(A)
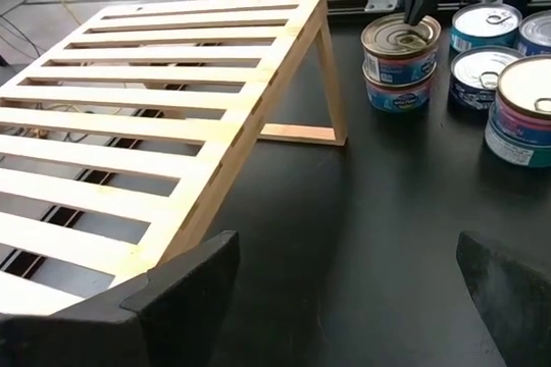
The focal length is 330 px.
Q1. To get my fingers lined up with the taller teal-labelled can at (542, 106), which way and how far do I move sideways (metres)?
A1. Right: 0.182 metres

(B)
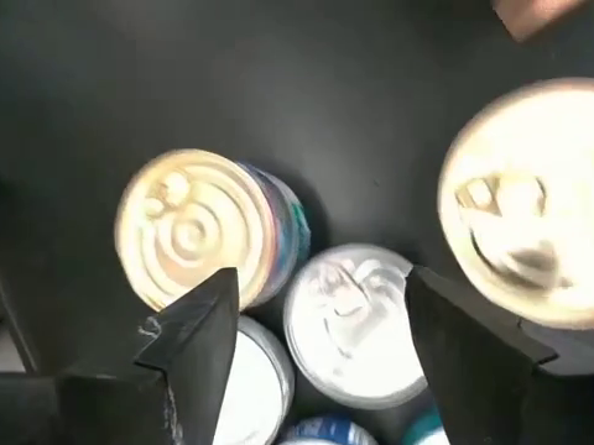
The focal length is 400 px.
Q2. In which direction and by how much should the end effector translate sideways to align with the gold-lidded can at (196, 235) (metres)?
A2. Left: 0.058 metres

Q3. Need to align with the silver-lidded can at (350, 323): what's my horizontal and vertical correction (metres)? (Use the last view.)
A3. Right: 0.021 metres, then down: 0.073 metres

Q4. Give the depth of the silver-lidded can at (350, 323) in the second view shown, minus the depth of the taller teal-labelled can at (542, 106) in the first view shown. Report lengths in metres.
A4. -0.067 metres

